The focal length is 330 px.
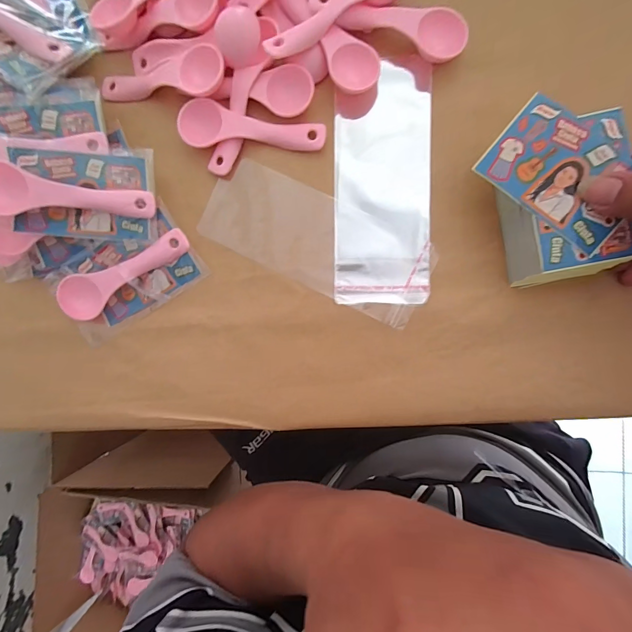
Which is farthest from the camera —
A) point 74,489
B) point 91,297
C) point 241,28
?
point 74,489

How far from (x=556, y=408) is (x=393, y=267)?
15.5 cm

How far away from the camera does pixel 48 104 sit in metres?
0.24

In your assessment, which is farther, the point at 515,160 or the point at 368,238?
the point at 368,238

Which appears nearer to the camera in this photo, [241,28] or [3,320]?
[241,28]

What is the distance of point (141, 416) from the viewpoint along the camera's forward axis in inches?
10.70

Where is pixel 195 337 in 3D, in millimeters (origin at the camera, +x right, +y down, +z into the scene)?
(-98, 17, 271)

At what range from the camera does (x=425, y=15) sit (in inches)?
8.97

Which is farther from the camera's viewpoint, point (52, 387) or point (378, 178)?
point (52, 387)

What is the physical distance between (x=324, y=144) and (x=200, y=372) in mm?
203

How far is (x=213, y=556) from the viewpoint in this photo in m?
0.23

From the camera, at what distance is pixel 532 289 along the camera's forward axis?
0.802 feet

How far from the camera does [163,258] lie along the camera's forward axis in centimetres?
26.6

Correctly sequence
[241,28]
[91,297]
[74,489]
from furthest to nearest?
[74,489] → [91,297] → [241,28]

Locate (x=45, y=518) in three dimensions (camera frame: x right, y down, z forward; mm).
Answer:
(-634, 476, 779)

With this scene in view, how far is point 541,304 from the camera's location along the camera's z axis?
24.4 centimetres

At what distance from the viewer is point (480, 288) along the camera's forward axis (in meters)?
0.25

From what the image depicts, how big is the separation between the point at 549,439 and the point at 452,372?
9.79 inches

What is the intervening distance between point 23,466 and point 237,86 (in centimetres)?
127.8

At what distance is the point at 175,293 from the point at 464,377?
23.4cm

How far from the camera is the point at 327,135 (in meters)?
0.25

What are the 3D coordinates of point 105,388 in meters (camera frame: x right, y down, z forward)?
(-0.173, 0.060, 0.272)

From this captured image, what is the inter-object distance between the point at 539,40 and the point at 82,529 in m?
1.22
